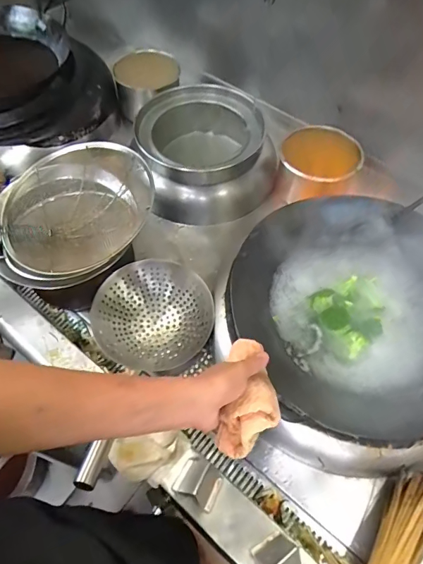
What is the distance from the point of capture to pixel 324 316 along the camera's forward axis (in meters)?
0.705

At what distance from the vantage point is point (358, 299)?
717mm

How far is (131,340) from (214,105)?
0.585 m

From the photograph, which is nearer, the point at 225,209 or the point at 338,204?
the point at 338,204

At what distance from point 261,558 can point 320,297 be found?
0.416m

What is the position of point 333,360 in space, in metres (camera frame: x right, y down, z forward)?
(0.203, 0.131, 0.667)

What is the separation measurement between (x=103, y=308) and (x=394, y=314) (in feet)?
1.773

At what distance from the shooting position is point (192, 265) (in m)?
0.903

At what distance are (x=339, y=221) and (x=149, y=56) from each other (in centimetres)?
72.0

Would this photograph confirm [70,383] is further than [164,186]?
No

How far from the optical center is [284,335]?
0.682 meters

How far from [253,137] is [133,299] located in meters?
0.469

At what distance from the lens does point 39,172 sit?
79.6 centimetres

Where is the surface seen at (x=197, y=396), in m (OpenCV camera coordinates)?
(-0.015, 0.128, 0.447)

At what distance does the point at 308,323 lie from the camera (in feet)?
2.291

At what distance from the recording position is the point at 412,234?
2.410 feet

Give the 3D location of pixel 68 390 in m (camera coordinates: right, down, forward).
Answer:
(-0.139, 0.105, 0.390)

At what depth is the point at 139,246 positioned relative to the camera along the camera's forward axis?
94.6cm

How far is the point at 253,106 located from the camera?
3.025 ft

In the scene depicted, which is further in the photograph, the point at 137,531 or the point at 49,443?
the point at 137,531

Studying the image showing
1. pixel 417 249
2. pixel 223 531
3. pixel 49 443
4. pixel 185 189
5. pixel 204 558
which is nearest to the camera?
pixel 49 443

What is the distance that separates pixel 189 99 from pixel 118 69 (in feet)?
0.933

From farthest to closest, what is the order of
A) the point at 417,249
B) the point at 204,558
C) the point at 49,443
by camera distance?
1. the point at 204,558
2. the point at 417,249
3. the point at 49,443
